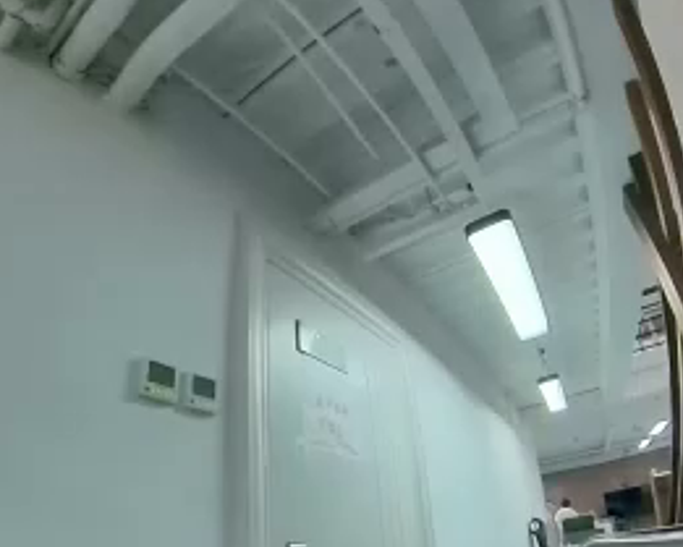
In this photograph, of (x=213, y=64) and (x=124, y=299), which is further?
(x=213, y=64)

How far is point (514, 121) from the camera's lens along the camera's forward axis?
1.392 m

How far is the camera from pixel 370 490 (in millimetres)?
1269

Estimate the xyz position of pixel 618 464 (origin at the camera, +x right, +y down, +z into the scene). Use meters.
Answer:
(3.735, 2.228, 4.229)

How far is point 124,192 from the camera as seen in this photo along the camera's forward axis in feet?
3.057

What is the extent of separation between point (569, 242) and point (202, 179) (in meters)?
2.161

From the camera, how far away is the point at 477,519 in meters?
2.167

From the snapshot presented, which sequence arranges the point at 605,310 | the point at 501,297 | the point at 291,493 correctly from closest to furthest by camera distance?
1. the point at 291,493
2. the point at 501,297
3. the point at 605,310

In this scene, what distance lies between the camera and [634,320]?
115.54 inches

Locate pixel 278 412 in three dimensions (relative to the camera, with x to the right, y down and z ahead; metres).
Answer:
(-0.176, 0.384, 1.048)

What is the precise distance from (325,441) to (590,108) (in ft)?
5.358

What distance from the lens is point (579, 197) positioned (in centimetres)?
209.7

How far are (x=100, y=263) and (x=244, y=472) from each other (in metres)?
0.578

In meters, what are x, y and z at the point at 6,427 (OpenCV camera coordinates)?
(-0.539, 0.210, 0.471)

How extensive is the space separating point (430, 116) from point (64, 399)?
1599mm

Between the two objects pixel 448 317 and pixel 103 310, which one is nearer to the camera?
pixel 103 310

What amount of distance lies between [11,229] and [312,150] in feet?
4.139

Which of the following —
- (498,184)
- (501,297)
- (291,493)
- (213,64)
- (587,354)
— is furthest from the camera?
(587,354)

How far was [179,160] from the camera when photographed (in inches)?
45.96

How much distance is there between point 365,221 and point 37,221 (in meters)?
1.508

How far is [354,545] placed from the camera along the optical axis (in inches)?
41.71

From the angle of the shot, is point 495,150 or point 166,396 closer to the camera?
point 166,396

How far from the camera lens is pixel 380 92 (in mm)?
1553
